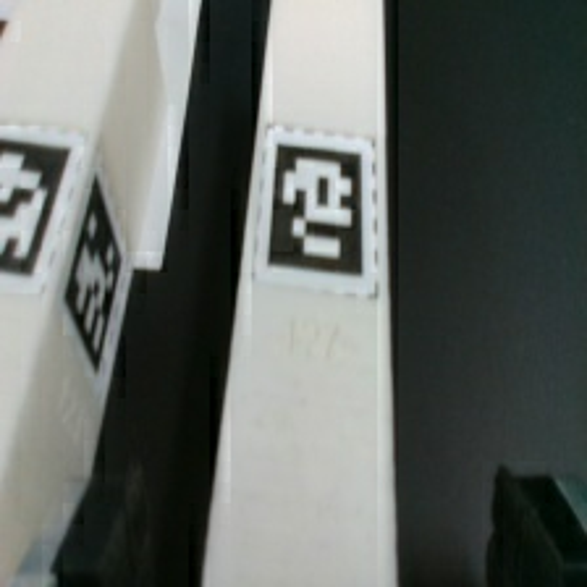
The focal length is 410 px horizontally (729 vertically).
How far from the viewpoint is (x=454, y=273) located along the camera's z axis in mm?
124

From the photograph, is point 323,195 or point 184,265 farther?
point 184,265

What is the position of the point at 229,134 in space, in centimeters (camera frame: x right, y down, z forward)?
(-2.3, -2.9, 14.0)

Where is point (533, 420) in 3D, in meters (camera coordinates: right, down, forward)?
(0.062, 0.020, 0.110)

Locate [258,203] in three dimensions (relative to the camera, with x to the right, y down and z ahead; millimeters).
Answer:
(-9, -11, 91)

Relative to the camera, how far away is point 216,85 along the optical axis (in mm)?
147

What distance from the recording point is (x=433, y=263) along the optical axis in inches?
4.93

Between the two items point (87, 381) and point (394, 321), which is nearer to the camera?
point (87, 381)

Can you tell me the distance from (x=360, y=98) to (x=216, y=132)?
0.057 meters

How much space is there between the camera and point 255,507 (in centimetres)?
6.8

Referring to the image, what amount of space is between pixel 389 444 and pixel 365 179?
3.6cm

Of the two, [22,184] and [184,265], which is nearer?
[22,184]

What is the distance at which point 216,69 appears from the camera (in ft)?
0.491

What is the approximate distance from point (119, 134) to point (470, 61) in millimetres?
124

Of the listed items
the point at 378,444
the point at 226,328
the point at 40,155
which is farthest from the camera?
the point at 226,328

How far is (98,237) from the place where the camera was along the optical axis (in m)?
0.100

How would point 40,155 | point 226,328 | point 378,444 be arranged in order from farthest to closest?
1. point 226,328
2. point 40,155
3. point 378,444

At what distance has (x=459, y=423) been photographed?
0.357 feet

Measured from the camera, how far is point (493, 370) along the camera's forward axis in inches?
4.49

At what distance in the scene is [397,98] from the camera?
14.9cm

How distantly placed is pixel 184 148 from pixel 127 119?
0.085 ft

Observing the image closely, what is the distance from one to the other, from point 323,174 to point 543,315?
0.073m

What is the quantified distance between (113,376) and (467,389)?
0.094 meters
